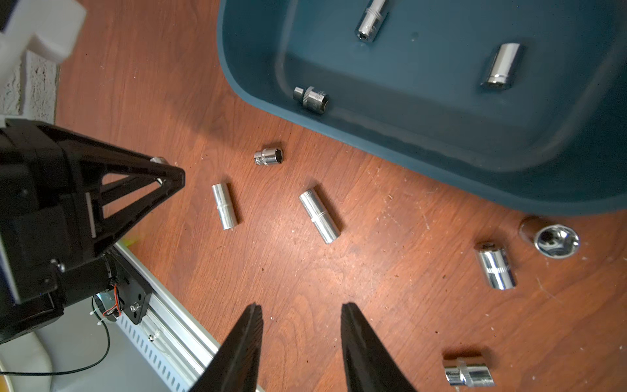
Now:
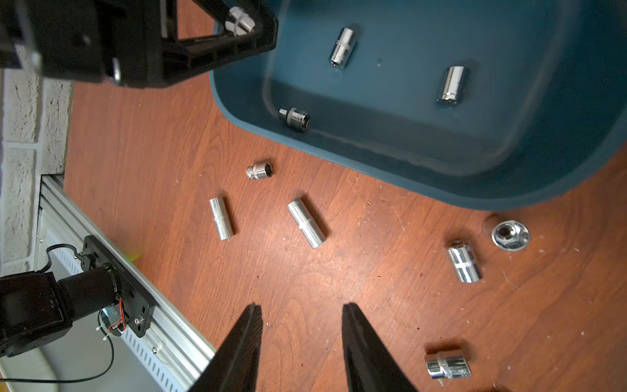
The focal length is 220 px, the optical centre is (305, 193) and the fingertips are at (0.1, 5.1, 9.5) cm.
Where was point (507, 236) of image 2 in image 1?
[549, 241]
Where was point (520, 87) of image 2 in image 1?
[583, 72]
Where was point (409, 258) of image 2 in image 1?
[432, 258]
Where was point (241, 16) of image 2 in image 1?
out of view
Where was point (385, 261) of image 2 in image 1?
[405, 261]
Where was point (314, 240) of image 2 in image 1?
[328, 235]
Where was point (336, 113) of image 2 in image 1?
[359, 95]
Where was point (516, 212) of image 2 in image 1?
[564, 217]
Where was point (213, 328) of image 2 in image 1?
[214, 319]
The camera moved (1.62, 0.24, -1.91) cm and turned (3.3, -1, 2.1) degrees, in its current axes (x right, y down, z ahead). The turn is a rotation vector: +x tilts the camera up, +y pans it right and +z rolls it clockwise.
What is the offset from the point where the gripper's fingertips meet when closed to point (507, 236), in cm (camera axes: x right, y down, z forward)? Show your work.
Same point in image 1: (549, 241)
Lens distortion: small
Corrected for the turn = (549, 241) rotated by (-3.3, 1, -2.1) degrees = (563, 246)
Parallax in x = 563 − 507 = 56 px
Pixels from centre = 563 − 305 = 258 px
Depth = (focal length × move right − pixels from centre × move ahead) / parallax = (220 × 1.62 − 258 × (-1.91)) / 56 = (356.4 − (-492.78)) / 56 = 849.18 / 56 = 15.2 cm
Right of the camera ≈ 14.0 cm
Down from the camera ≈ 2.8 cm
Offset = (right, down, depth) − fingertips = (14.0, 2.8, 15.2) − (0.1, 5.1, 9.5) = (13.9, -2.3, 5.7) cm
Is that point where the fingertips would close? no
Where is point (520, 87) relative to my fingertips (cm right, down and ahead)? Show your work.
Same point in image 1: (583, 72)
Lens distortion: small
Corrected for the turn = (583, 72) rotated by (-3.3, 1, -2.1) degrees = (580, 76)
Parallax in x = 580 − 520 = 60 px
Pixels from centre = 580 − 305 = 275 px
Depth = (focal length × move right − pixels from centre × move ahead) / parallax = (220 × 1.62 − 275 × (-1.91)) / 60 = (356.4 − (-525.25)) / 60 = 881.65 / 60 = 14.7 cm
Right of the camera ≈ 14.4 cm
Down from the camera ≈ -6.7 cm
Offset = (right, down, depth) − fingertips = (14.4, -6.7, 14.7) − (0.1, 5.1, 9.5) = (14.3, -11.8, 5.2) cm
Is that point where the fingertips would close? no
